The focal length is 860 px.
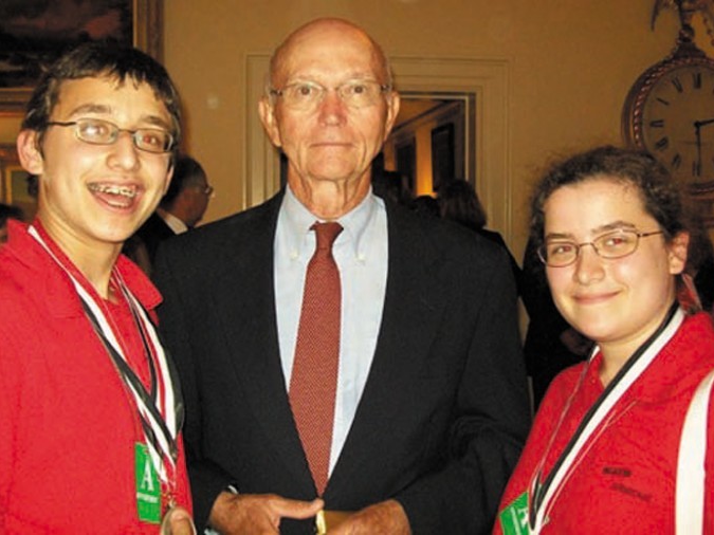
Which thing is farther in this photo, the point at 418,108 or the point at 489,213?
the point at 418,108

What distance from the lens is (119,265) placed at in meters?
1.80

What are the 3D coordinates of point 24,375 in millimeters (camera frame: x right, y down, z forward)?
(-500, 163, 1289)

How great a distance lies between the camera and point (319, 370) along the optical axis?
178 centimetres

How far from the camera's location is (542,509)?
1578 mm

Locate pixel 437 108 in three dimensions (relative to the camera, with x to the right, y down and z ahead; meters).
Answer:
(0.84, -1.66, 8.95)

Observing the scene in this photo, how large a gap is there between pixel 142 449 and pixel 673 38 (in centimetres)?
539

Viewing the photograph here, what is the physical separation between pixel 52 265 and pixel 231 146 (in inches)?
162

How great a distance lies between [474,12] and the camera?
5.65m

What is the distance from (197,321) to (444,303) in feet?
1.78

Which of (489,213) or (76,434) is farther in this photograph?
(489,213)

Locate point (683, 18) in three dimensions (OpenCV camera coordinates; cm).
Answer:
(219, -167, 577)

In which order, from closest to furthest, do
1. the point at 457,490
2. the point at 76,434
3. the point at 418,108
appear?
1. the point at 76,434
2. the point at 457,490
3. the point at 418,108

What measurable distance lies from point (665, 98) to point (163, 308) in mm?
4748

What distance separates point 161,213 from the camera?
4467mm

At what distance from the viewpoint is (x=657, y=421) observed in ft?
4.68

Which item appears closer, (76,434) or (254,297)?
(76,434)

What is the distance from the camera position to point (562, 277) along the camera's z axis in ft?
5.42

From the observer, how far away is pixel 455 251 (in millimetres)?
1930

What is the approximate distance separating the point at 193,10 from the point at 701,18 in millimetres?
3414

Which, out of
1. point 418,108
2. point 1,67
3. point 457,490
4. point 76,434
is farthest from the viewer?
point 418,108

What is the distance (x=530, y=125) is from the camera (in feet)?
18.8

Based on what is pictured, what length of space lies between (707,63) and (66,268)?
5.32 metres
